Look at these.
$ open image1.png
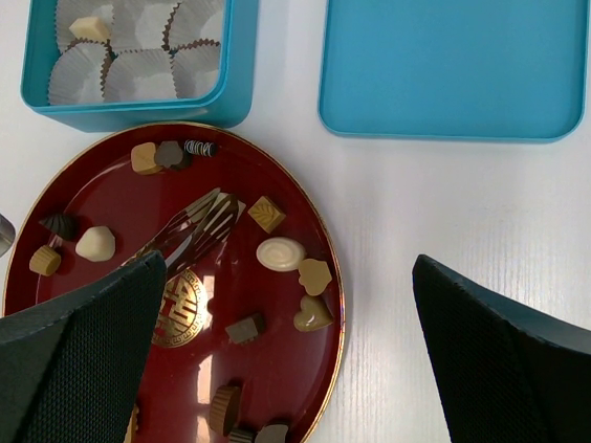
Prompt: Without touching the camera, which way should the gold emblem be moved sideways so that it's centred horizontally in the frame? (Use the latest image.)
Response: right

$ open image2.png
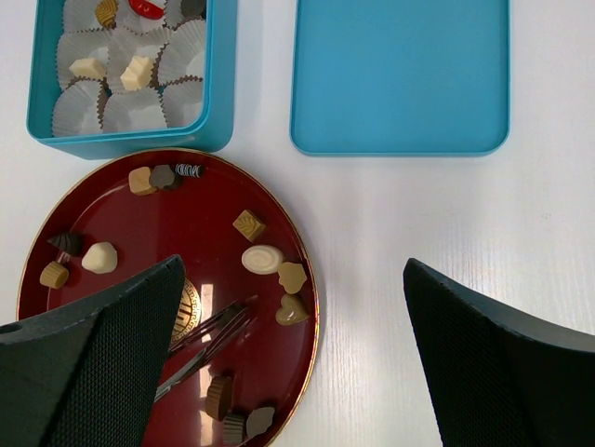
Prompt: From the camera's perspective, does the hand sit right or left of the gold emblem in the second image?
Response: right

